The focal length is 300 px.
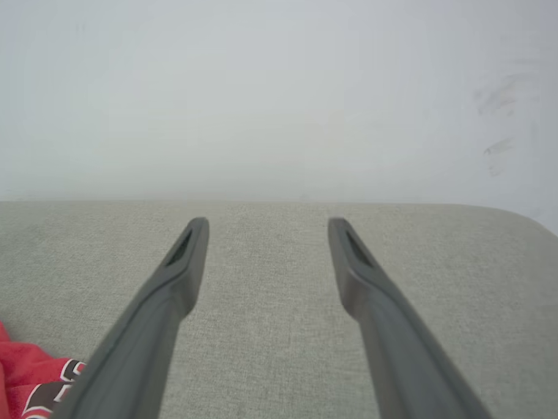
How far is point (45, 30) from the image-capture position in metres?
0.528

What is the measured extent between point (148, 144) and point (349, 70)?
1.395ft

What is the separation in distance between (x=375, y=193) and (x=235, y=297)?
438 mm

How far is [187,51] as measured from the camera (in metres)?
0.526

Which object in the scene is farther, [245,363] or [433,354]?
[245,363]

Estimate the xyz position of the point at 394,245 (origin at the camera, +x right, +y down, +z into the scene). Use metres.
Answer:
(0.134, 0.042, 0.353)

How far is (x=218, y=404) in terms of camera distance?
208mm

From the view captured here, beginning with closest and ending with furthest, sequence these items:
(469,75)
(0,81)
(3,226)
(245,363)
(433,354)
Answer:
1. (433,354)
2. (245,363)
3. (3,226)
4. (469,75)
5. (0,81)

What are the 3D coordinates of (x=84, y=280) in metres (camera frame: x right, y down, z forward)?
(-0.216, 0.079, 0.317)

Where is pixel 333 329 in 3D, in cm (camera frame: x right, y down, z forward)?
(4.6, 10.3, 25.8)

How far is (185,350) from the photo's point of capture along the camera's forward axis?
24.3 centimetres

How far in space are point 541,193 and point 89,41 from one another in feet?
3.015

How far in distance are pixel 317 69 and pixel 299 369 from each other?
0.475 metres

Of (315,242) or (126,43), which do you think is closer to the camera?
(315,242)

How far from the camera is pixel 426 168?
594 millimetres

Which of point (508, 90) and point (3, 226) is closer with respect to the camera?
point (3, 226)

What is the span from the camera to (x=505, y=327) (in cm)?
25.9

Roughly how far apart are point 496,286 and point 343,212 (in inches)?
7.50

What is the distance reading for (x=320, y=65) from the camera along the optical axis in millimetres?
520

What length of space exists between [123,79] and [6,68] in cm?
26.8

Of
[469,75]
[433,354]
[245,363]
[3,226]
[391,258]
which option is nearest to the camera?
[433,354]

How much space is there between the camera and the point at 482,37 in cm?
48.0

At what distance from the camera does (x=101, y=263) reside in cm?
34.0
